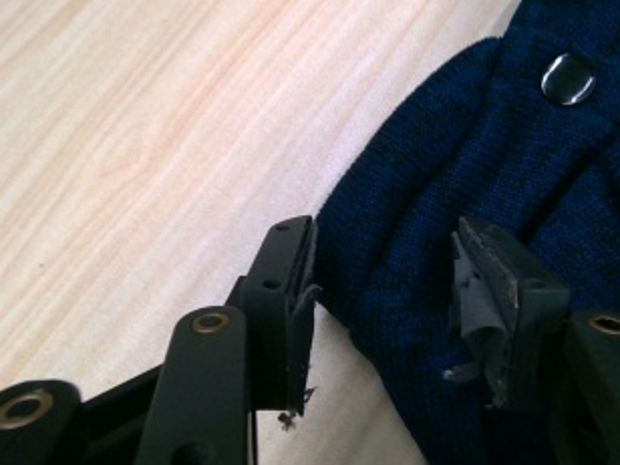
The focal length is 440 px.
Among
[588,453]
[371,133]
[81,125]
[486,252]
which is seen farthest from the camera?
[81,125]

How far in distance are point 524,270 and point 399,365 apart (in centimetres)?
3.5

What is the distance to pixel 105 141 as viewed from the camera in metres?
0.157

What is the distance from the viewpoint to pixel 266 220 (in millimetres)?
136

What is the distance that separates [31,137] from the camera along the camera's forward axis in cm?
16.4

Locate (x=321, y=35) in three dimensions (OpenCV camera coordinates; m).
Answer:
(0.004, -0.067, 0.148)

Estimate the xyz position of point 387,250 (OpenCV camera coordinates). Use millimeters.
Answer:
(19, 4, 105)

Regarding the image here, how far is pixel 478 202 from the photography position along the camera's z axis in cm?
10.3

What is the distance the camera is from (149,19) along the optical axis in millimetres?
166

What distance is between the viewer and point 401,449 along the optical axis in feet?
0.357

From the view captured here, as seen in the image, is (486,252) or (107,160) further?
(107,160)

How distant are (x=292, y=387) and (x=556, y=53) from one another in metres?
0.103

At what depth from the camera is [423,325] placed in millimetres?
95

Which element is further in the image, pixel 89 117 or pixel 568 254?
pixel 89 117

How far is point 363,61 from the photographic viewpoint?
14.2cm

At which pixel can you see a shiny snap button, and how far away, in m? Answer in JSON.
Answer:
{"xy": [568, 77], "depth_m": 0.102}

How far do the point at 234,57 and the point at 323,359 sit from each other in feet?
0.345

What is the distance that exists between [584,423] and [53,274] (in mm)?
151
